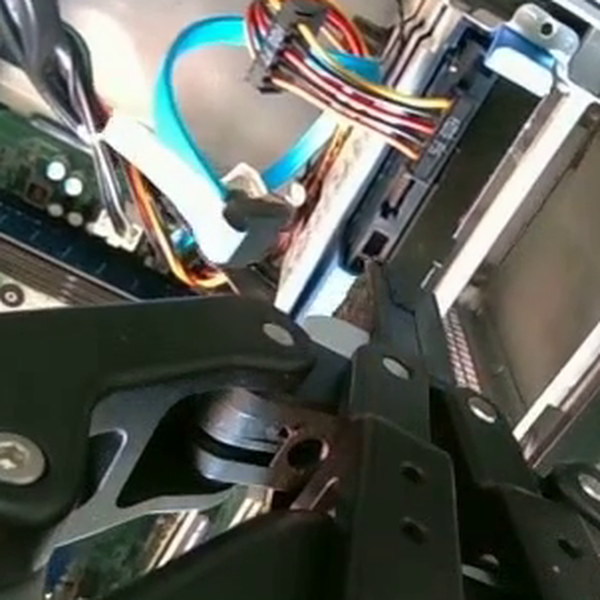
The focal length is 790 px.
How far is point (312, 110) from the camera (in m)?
0.351
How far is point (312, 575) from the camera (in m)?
0.081
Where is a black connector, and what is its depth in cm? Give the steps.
Position in the image: (302, 12)
Edge pixels: (256, 89), (311, 1)
Apparent span = √((311 − 256)² + (89 − 1)²) = 104 px
Actual span ≈ 2.5 cm
Depth = focal length × actual span / apparent span = 790 × 2.5 / 104 = 19.0 cm
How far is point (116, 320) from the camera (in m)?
0.099
